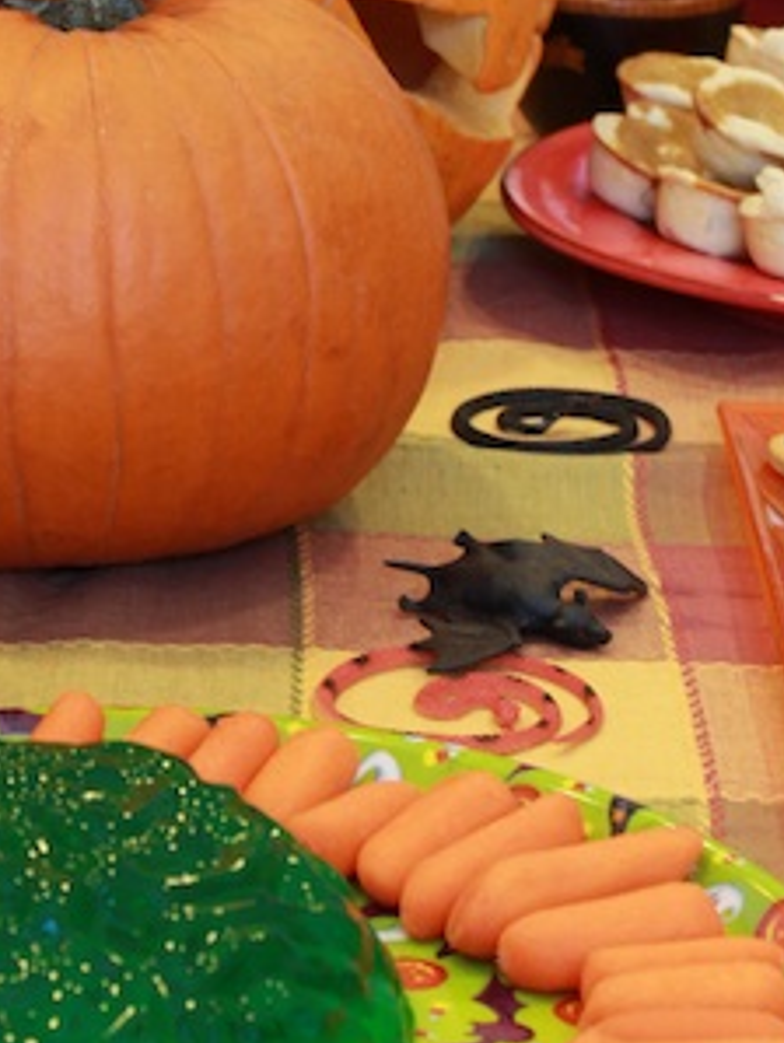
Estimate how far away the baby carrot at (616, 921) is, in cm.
79.4
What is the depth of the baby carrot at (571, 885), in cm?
81.5
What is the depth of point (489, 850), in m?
0.83
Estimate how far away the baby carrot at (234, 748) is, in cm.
89.5
